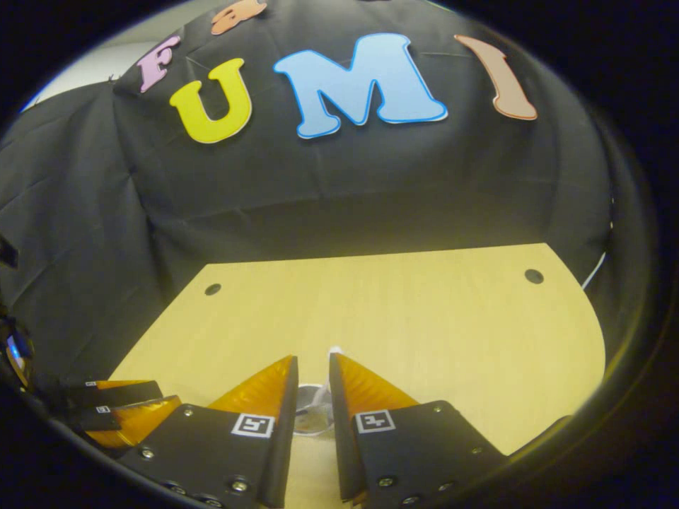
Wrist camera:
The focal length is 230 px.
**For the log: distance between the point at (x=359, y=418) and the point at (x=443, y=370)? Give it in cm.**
approx 29.9 cm

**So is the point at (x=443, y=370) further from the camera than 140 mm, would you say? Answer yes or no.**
Yes

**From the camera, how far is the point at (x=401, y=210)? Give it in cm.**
59.2 cm or so.

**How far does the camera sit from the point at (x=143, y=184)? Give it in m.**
Estimated at 0.686 m.

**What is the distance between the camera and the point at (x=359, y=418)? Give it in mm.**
The camera is 68 mm from the point at (x=359, y=418).

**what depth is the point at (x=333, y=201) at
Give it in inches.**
24.8 in from the camera.

